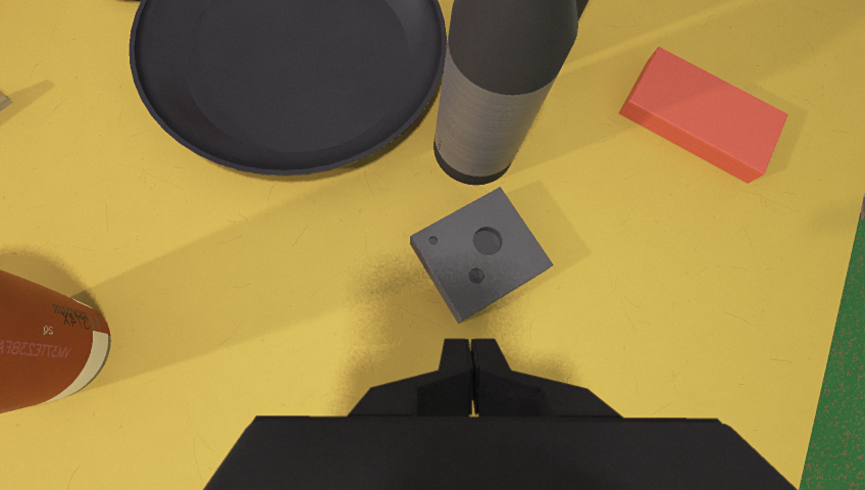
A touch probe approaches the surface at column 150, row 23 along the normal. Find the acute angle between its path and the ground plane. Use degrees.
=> 41°.
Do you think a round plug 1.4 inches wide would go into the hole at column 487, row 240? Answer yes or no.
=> No.
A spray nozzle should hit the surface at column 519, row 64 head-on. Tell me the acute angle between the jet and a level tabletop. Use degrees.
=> 25°.
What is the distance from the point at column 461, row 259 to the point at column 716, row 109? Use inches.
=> 9.1 inches.
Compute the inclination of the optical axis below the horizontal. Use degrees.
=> 73°.
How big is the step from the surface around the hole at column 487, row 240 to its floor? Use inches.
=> 0.3 inches.
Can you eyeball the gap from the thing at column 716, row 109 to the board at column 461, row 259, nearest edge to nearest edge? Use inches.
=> 4.9 inches.
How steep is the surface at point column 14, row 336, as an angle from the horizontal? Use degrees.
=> 86°.
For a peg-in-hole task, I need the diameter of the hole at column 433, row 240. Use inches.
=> 0.2 inches.
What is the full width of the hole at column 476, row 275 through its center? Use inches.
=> 0.4 inches.
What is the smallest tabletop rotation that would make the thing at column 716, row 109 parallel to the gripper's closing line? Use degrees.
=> 31°.
